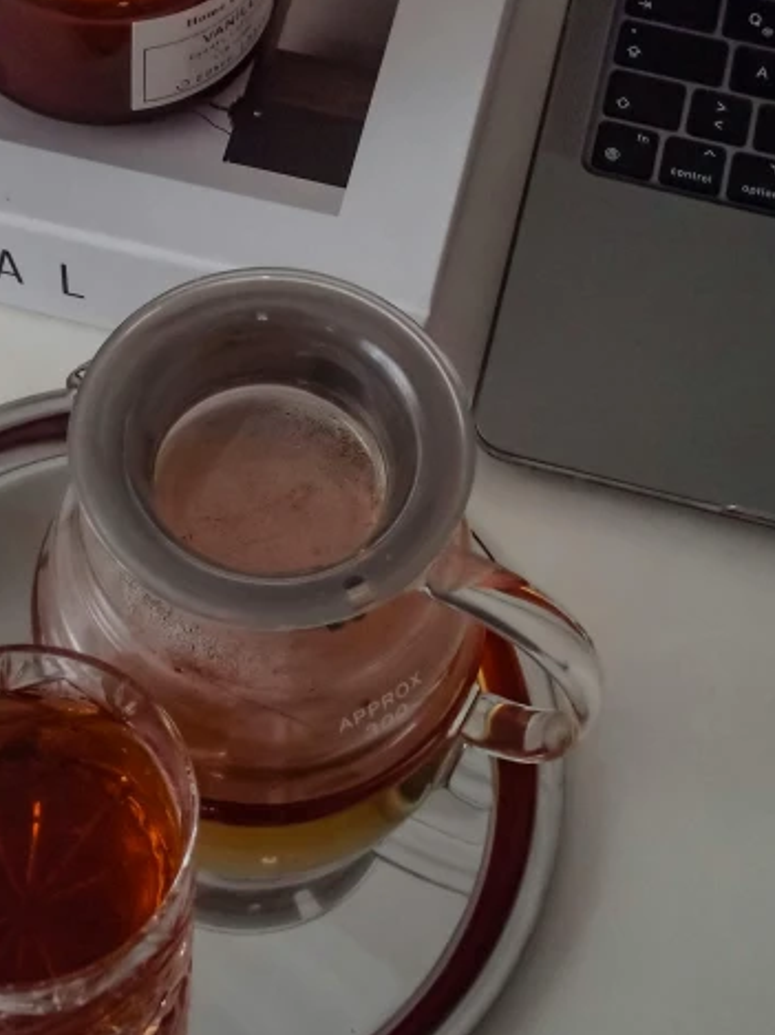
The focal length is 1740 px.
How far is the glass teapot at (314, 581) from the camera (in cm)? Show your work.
Endpoints: (139, 309), (408, 818)
True span: about 11.8 cm
Span in pixels = sqrt((408 - 139)^2 + (818 - 309)^2) = 576 px
Distance = focal length * true span / span in pixels = 1740 * 11.8 / 576 = 35.6 cm
